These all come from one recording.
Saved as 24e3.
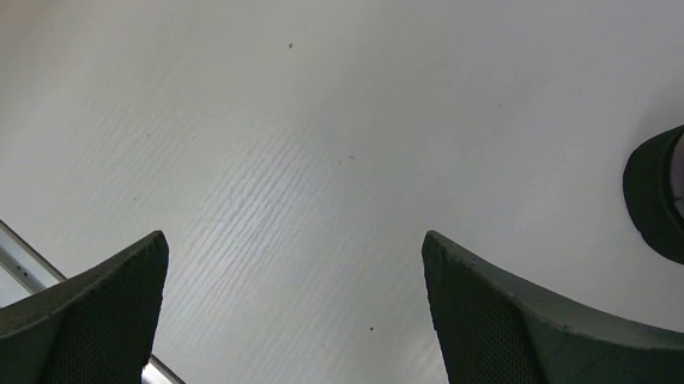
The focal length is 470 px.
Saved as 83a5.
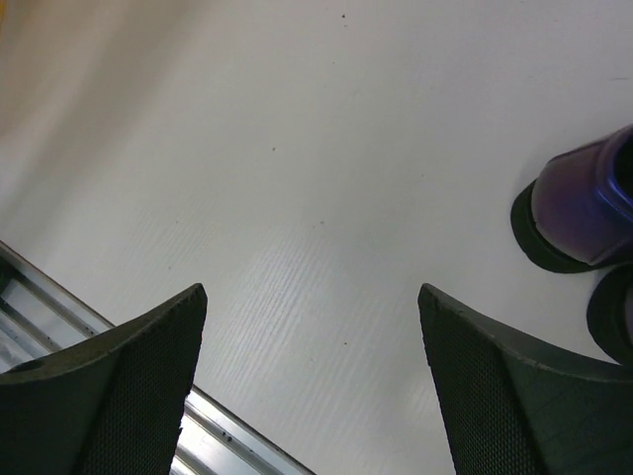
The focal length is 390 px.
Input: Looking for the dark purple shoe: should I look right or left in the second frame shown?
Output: right
